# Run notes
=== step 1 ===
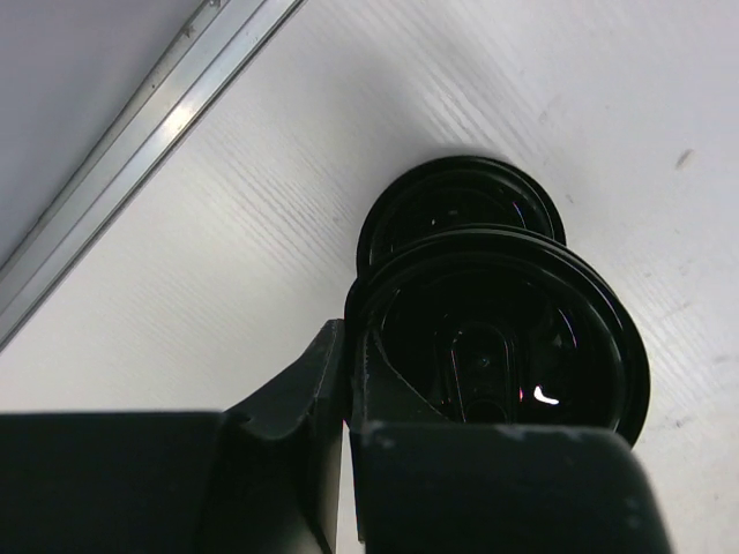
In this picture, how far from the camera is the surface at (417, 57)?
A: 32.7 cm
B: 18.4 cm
B
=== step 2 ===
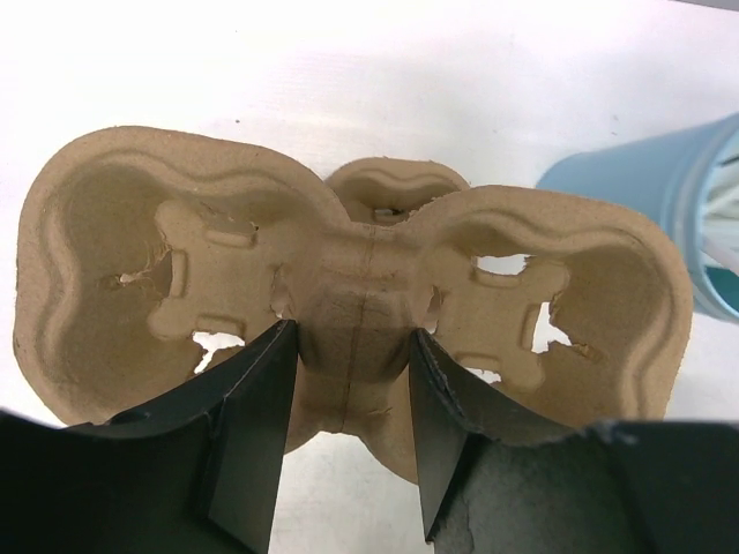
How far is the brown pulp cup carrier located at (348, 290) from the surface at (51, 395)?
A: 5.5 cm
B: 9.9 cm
B
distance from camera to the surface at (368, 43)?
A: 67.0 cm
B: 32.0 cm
B
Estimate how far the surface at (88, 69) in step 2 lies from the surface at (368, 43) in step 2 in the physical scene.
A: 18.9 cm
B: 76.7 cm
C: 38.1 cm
A
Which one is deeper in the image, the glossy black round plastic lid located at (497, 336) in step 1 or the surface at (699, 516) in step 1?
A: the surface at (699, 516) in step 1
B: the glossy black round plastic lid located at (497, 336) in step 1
A
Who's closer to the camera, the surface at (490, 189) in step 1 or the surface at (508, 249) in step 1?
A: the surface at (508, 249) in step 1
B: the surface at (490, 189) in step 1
A
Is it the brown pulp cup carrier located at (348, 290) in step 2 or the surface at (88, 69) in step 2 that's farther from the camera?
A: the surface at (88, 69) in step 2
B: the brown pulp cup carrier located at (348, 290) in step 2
A
